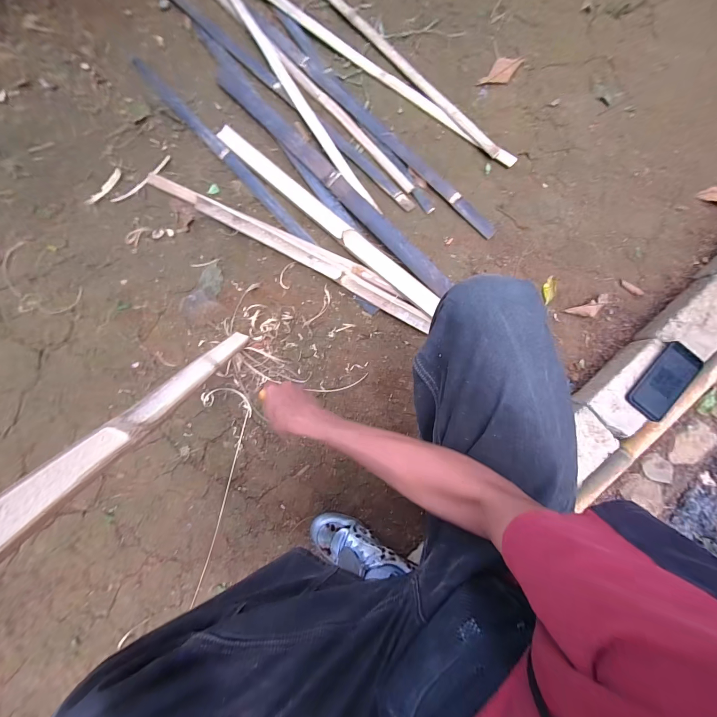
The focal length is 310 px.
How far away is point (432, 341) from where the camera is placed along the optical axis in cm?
35.4

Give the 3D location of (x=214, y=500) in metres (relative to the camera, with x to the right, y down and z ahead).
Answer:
(-0.315, 0.310, 0.678)

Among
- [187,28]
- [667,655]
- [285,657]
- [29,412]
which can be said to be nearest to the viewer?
[667,655]

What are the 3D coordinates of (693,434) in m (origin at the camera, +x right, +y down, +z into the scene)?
(0.701, 0.158, 0.651)

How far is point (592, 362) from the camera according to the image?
0.723 meters

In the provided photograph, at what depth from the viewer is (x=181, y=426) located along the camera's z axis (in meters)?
0.682

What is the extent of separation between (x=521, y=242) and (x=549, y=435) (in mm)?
577

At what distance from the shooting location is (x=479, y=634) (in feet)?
0.967

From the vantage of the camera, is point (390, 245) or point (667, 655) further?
point (390, 245)

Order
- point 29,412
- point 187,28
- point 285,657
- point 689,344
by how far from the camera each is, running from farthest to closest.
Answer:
point 187,28 > point 29,412 > point 689,344 > point 285,657

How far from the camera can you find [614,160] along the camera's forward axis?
0.761 m

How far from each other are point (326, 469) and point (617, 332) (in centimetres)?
73.8

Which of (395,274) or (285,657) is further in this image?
(395,274)

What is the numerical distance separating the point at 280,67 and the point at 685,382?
1.156 m

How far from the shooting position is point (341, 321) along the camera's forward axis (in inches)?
28.54

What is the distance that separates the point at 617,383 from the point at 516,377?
491mm

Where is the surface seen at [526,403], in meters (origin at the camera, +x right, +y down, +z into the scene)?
(0.172, 0.046, 0.318)

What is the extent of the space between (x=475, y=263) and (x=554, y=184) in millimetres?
286

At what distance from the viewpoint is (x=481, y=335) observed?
31.6cm

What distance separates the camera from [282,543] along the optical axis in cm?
66.4

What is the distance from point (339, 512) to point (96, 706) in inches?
17.68

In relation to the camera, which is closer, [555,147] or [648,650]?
[648,650]

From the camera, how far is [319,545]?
0.630 meters
